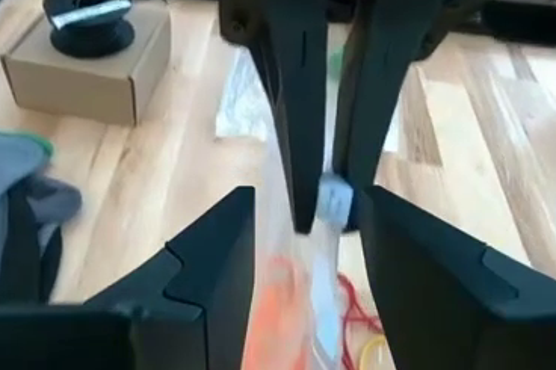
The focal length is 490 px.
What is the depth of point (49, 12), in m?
0.368
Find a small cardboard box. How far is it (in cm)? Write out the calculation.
Location: (83, 62)
Endpoints: (9, 85), (167, 58)
Size in the image = √((167 − 9)² + (85 − 58)²) = 160 px
Actual size ≈ 13.2 cm
Distance from the camera = focal length × actual size ÷ size in the image = 490 × 13.2 ÷ 160 = 40.4 cm
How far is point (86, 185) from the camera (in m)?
0.359
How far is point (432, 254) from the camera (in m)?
0.072
